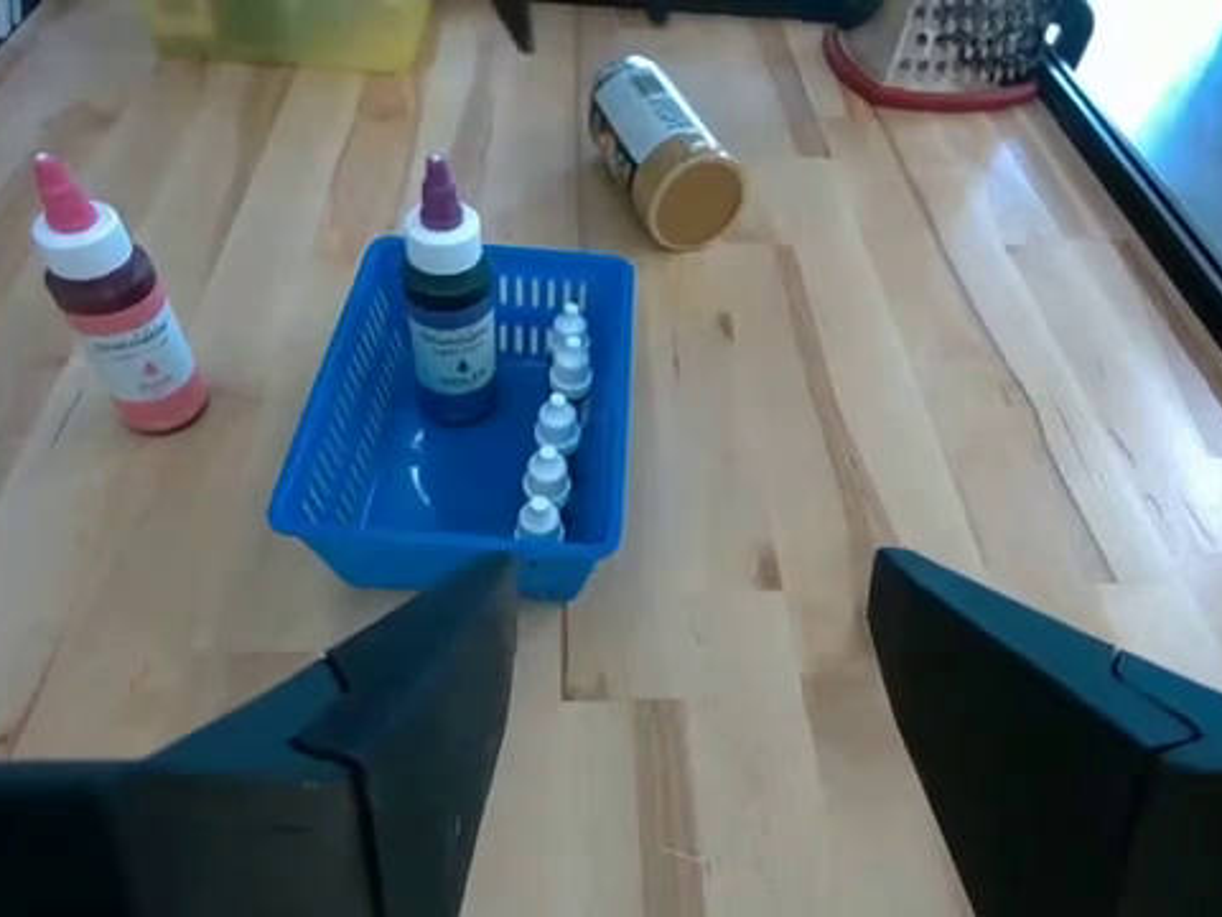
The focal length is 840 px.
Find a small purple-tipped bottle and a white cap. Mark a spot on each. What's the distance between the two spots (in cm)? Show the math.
Small purple-tipped bottle: at (444, 271), depth ≈ 30.1 cm
White cap: at (556, 416), depth ≈ 31.8 cm
Gap across the image ≈ 6.5 cm
Depth gap = 31.8 − 30.1 = 1.7 cm
Straight-line distance = √(gap across the image² + depth gap²) = √(6.5² + 1.7²) = 6.7 cm
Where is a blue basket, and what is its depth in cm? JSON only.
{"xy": [398, 495], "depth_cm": 33.9}
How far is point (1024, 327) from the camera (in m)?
0.45
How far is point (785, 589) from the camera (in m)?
0.33
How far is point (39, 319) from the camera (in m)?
0.38
